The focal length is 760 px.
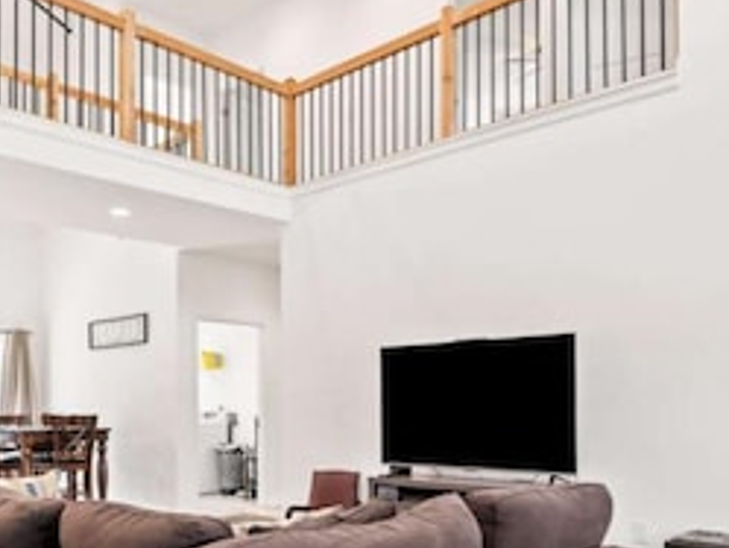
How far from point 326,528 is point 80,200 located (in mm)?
4438

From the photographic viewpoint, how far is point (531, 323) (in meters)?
4.78

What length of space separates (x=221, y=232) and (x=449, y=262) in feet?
7.37

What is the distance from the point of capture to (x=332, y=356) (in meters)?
5.93

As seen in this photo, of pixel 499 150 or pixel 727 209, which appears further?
pixel 499 150

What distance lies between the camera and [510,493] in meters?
2.03

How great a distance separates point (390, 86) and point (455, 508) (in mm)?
4770

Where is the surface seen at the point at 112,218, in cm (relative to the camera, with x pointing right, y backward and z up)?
(-196, -599, 39)

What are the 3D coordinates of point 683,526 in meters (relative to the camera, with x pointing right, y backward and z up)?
(1.70, -3.96, -1.36)

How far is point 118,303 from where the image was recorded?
824 cm

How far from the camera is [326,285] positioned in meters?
6.04

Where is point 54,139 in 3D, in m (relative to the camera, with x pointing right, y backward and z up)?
(-1.90, -4.78, 0.78)

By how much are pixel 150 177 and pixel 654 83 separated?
3160 millimetres

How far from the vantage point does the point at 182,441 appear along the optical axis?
24.0ft

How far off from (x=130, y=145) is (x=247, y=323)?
3191 mm

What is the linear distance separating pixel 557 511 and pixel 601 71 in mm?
3892

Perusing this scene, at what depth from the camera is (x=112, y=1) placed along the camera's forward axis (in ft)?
30.0

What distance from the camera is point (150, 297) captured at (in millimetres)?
7791

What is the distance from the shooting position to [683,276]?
165 inches
